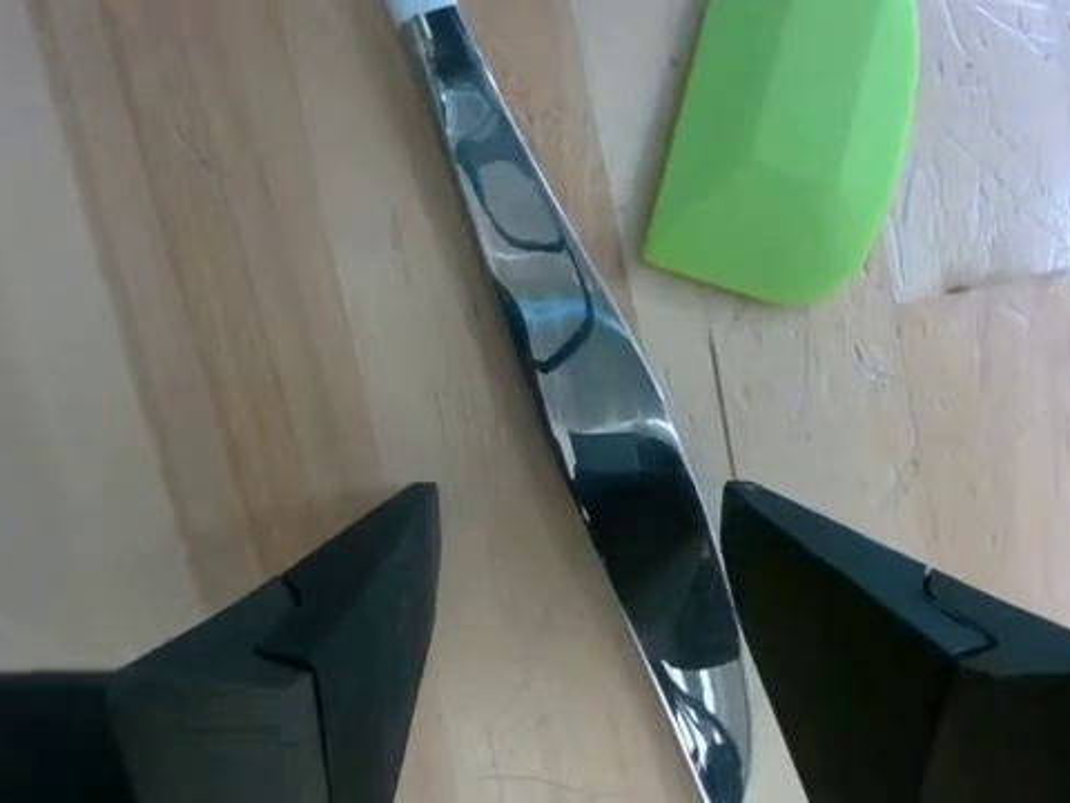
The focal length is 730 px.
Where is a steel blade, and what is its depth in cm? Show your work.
Location: (553, 335)
Edge pixels: (540, 413), (649, 369)
Size in the image = √((649 - 540)² + (413 - 369)²) = 118 px
Real size ≈ 1.8 cm
Depth = focal length × real size / size in the image = 730 × 1.8 / 118 = 11.1 cm
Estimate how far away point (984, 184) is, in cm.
12.2
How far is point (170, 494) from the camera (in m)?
0.10
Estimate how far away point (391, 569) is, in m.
0.08
